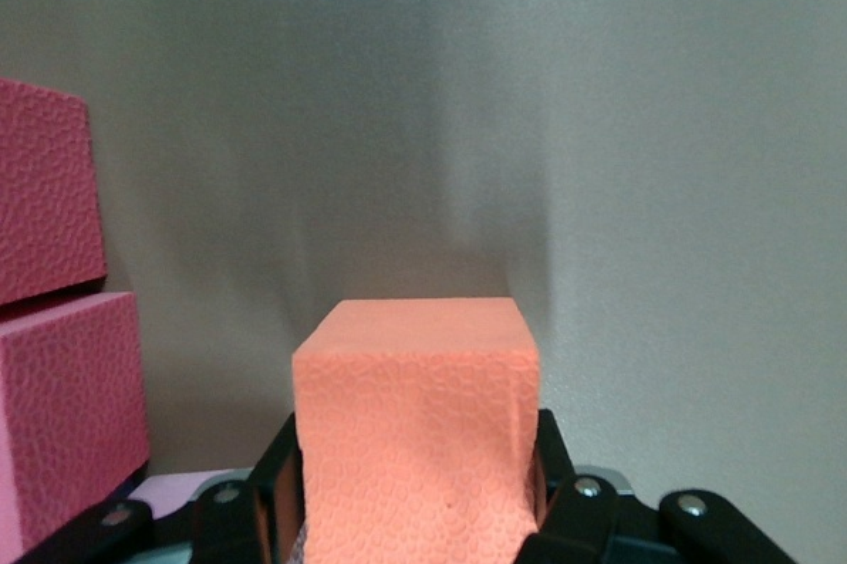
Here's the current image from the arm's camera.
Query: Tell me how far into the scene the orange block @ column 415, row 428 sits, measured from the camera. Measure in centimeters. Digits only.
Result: 13
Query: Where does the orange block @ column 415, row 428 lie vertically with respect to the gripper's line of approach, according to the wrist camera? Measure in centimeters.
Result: up by 2
